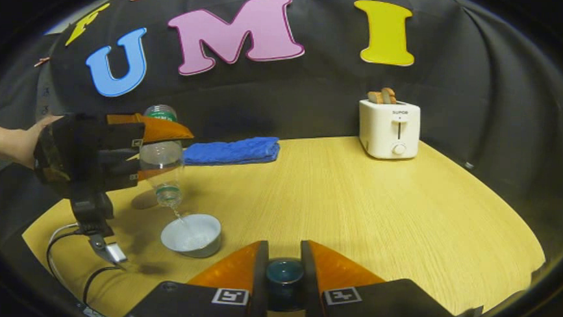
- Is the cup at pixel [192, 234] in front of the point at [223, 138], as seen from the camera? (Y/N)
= Y
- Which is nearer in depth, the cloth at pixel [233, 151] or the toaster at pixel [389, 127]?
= toaster
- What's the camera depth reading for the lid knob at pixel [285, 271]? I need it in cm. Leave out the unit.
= 10.3
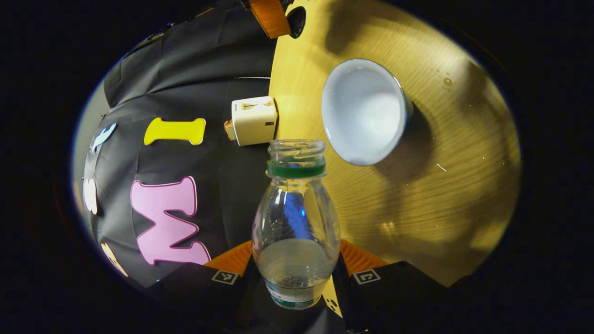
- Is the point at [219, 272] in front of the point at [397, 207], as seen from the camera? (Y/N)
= Y
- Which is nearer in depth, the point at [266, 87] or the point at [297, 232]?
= point at [297, 232]
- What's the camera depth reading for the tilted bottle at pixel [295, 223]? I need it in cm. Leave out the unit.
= 8.2
